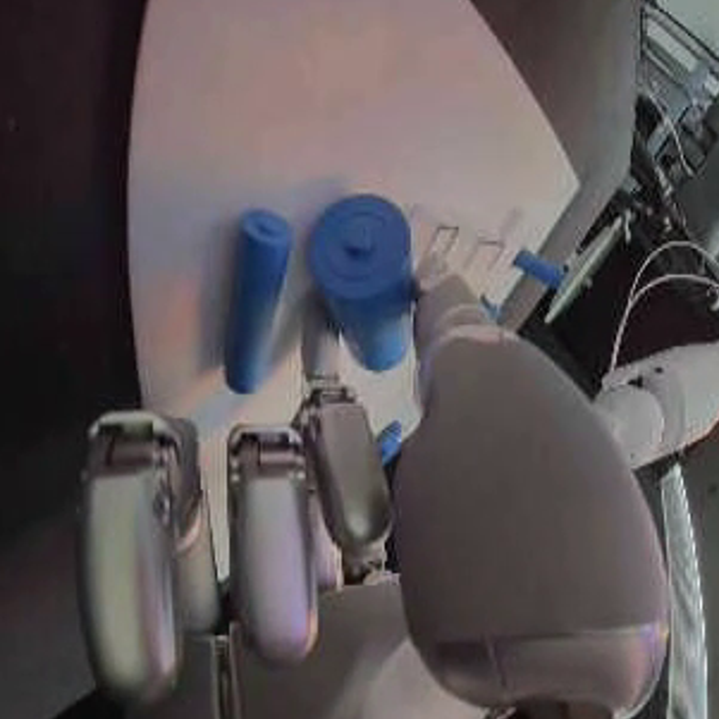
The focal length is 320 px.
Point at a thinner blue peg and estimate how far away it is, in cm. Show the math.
Pixel: (259, 299)
Edges: (235, 392), (271, 212)
Size in the image = √((271 - 235)² + (392 - 212)²) = 184 px
True size ≈ 4.9 cm
Distance from the camera = focal length · true size / size in the image = 320 · 4.9 / 184 = 8.5 cm
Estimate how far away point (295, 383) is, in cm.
15.8
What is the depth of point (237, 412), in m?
0.136
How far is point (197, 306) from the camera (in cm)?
8.7
